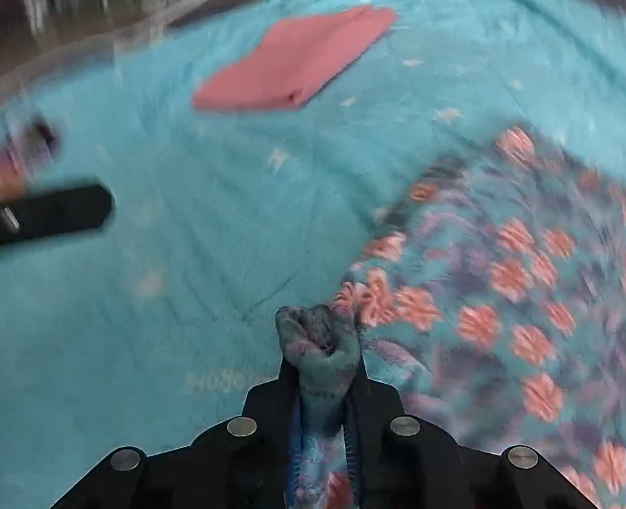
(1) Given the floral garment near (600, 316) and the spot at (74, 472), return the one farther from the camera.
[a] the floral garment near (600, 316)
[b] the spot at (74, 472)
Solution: a
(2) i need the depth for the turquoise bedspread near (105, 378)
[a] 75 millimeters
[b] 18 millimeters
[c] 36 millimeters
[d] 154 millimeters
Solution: d
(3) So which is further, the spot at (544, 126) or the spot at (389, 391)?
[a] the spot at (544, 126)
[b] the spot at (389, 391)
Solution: a
